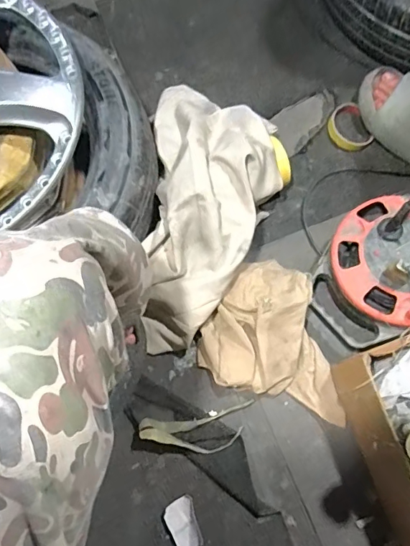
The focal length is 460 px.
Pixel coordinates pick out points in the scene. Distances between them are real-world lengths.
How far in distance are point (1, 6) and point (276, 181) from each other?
0.47m

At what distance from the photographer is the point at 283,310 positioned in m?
0.68

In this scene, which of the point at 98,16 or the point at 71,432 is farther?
the point at 98,16

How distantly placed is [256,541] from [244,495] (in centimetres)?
6.4

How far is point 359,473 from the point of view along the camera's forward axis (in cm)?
66.5

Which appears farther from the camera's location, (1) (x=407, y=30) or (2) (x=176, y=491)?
(1) (x=407, y=30)

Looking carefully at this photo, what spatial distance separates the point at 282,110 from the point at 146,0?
35.9cm

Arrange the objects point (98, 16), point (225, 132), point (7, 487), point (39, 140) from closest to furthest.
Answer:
point (7, 487) → point (39, 140) → point (225, 132) → point (98, 16)

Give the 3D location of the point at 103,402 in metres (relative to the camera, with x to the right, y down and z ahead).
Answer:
(-0.073, 0.093, 0.325)

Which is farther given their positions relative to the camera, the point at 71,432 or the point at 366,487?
the point at 366,487

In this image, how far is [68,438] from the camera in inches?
11.43

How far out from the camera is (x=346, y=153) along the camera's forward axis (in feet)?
2.72

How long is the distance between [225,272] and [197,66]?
461mm

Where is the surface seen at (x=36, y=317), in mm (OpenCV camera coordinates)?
(-98, 26, 264)

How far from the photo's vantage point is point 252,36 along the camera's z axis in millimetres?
924

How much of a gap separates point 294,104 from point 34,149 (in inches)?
19.26

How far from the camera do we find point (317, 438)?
2.256 ft

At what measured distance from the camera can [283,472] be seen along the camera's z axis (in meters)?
0.68

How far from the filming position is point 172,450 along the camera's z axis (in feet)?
2.22

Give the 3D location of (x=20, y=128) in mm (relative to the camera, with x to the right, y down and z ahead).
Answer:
(-249, -195, 630)

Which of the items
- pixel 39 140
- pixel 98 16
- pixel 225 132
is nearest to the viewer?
pixel 39 140

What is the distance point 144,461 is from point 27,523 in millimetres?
417

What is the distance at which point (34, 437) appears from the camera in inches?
10.71
